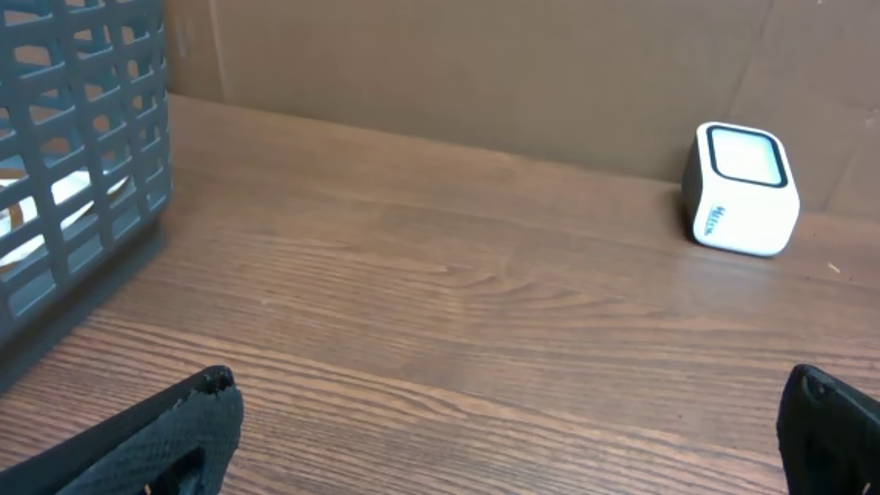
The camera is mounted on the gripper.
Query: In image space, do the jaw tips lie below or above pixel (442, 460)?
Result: Above.
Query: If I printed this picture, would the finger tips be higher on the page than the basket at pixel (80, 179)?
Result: No.
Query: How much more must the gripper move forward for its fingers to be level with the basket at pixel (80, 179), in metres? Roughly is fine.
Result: ~0.19 m.
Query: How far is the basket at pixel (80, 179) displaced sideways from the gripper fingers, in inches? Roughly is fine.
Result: Left: 9 in.
